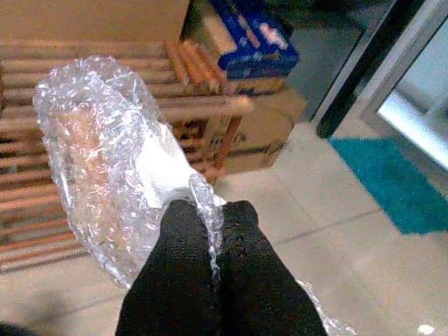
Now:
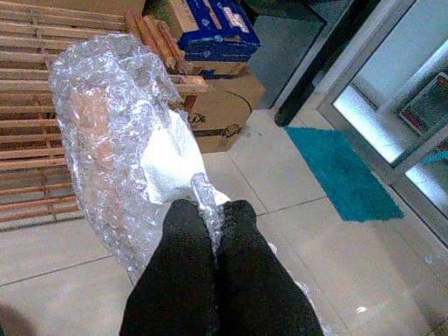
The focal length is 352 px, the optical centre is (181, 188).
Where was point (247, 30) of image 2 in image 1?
[284, 46]
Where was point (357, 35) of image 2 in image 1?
[400, 38]
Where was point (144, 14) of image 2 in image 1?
[183, 40]
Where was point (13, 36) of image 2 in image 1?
hidden
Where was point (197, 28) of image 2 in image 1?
[235, 48]
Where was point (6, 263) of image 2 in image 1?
[59, 293]
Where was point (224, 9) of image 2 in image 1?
[261, 27]
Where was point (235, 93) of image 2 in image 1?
[276, 109]
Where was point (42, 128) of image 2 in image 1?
hidden
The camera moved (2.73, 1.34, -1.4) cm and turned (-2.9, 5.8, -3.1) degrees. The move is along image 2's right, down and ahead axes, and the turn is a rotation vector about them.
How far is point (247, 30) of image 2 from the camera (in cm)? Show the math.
Match in image 1: (284, 46)
Lens distortion: small
Without the rotation = (284, 46) rotated by (2.9, -5.8, 3.1) degrees = (256, 34)
Disparity in x = 256 − 247 = 9 px, too small to triangulate
Depth by eye ≈ 97.2 cm
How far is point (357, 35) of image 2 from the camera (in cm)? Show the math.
Match in image 1: (400, 38)
Lens distortion: small
Without the rotation = (400, 38) rotated by (2.9, -5.8, 3.1) degrees = (365, 37)
Disparity in x = 365 − 357 = 8 px, too small to triangulate
Depth by eye ≈ 140.8 cm
